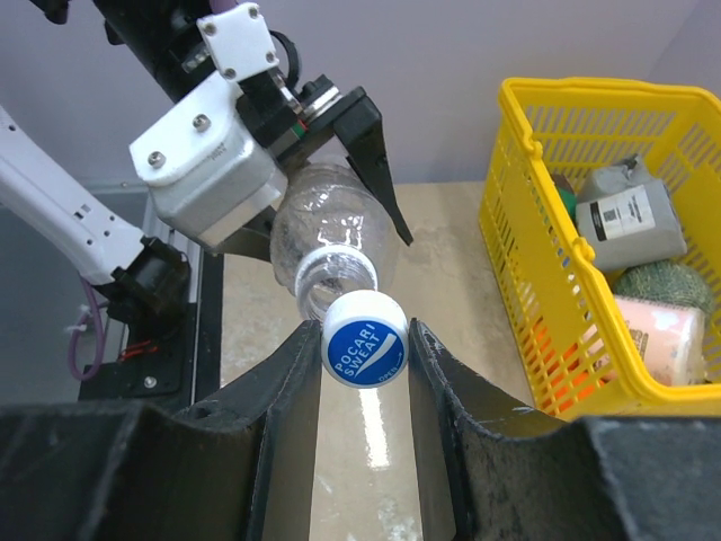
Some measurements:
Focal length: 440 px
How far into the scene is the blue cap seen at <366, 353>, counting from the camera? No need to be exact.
Somewhere near 14 centimeters.
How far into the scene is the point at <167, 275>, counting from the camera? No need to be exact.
Somewhere near 50 centimeters.
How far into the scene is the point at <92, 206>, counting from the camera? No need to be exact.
Somewhere near 44 centimeters.
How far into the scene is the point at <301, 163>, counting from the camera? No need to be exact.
Somewhere near 22 centimeters.
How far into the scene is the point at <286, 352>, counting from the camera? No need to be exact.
Somewhere near 11 centimeters.
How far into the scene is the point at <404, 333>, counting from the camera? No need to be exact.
Somewhere near 14 centimeters.
